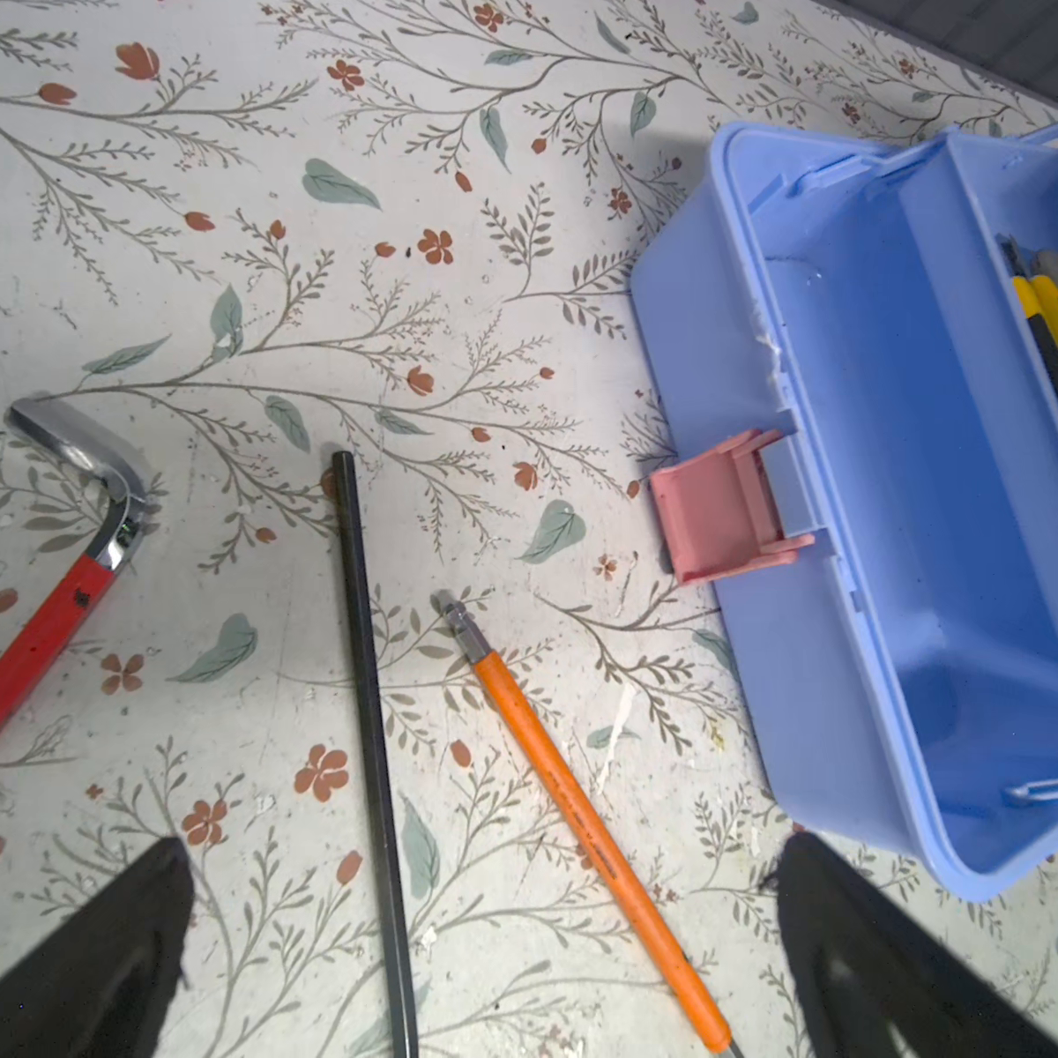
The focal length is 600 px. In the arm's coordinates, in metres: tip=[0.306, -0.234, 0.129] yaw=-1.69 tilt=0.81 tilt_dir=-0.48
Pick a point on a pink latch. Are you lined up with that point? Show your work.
Pink latch: pixel (721, 523)
Spot straight below the gripper: (358, 790)
Gap right in the image ~ 0.135 m
Gap up in the image ~ 0.091 m
Image right, in the arm's axes = (cos(yaw), sin(yaw)) = (cos(-1.69), sin(-1.69)) = (-0.119, -0.993)
Image up, in the arm's axes = (-sin(yaw), cos(yaw)) = (0.993, -0.119)
Move = gap right * image right + gap up * image up = 0.135 * (-0.119, -0.993) + 0.091 * (0.993, -0.119) = (0.074, -0.145) m
Goal = tip + move = (0.306, -0.234) + (0.074, -0.145) = (0.380, -0.379) m
Distance to move = sqrt(0.074**2 + (-0.145)**2) = 0.163 m
Lined up (within 0.02 m)? 0.163 >= 0.02, so no
